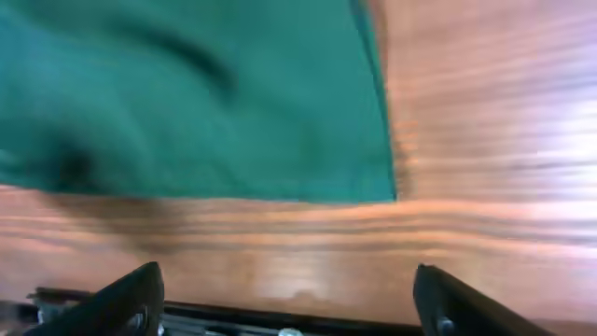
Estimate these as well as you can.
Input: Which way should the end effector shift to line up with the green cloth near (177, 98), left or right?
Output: left
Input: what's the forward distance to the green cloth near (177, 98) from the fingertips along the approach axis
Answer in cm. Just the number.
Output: 13.8
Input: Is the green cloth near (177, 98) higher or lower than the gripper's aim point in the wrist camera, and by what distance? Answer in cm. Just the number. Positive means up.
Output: +2.8
